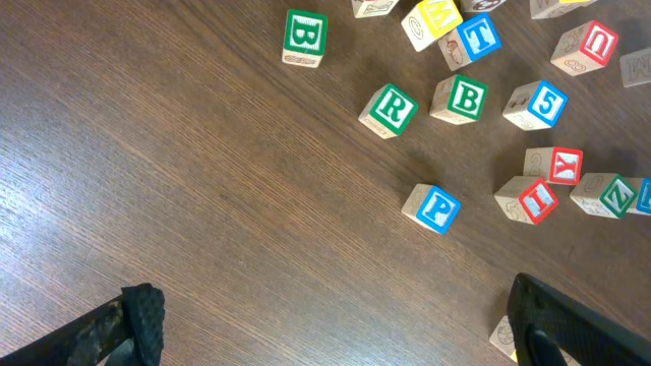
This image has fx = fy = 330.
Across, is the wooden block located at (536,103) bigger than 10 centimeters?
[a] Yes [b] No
b

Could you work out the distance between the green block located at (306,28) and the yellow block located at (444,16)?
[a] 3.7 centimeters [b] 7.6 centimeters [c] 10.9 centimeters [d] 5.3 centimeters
c

